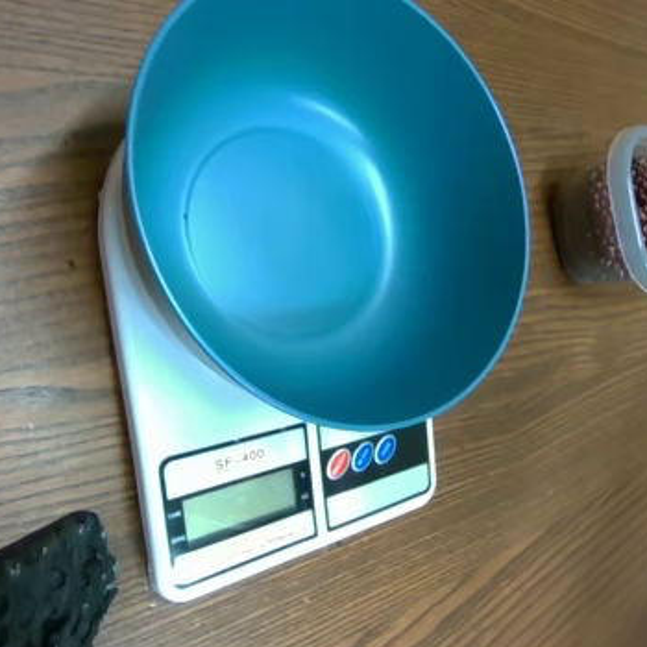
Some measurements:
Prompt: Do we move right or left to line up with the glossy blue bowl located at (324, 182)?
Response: left

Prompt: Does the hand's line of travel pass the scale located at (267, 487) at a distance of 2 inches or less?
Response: no

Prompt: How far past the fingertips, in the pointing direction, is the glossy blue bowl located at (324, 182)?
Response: 206 millimeters

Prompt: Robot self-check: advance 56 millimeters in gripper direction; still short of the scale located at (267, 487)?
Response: yes

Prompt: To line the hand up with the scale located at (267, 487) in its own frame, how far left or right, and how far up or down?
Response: 62 millimeters to the left / 106 millimeters down

